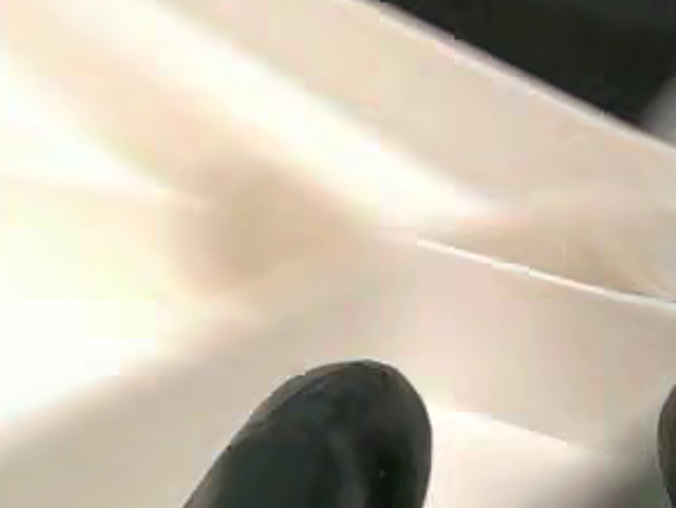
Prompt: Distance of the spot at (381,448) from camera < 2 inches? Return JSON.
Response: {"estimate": false}

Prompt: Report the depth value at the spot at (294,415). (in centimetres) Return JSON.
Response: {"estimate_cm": 8.0}

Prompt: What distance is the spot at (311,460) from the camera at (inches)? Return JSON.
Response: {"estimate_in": 2.9}

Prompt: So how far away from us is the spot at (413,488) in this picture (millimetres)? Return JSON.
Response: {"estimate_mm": 92}

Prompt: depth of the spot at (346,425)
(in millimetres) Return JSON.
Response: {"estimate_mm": 80}

